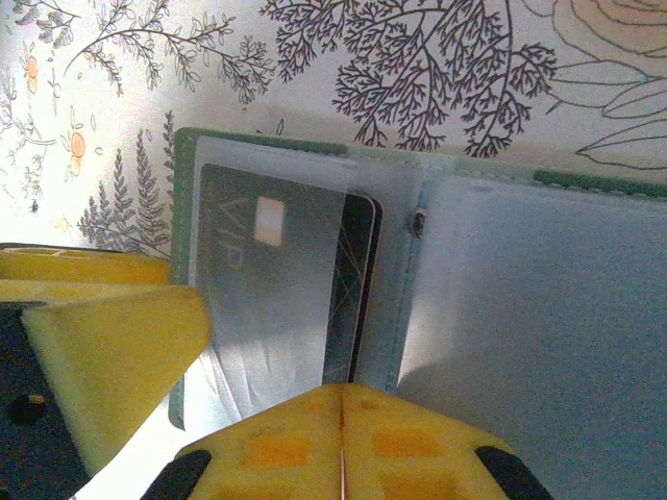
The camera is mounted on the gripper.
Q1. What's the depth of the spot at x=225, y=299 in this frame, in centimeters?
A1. 12.6 centimeters

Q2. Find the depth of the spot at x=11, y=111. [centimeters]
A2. 22.3 centimeters

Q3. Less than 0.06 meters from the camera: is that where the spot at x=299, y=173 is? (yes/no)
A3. no

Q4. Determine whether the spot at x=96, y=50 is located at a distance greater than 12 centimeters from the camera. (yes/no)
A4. yes

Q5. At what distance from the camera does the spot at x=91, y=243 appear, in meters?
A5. 0.187 meters

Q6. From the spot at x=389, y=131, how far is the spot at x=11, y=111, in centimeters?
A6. 23.6 centimeters

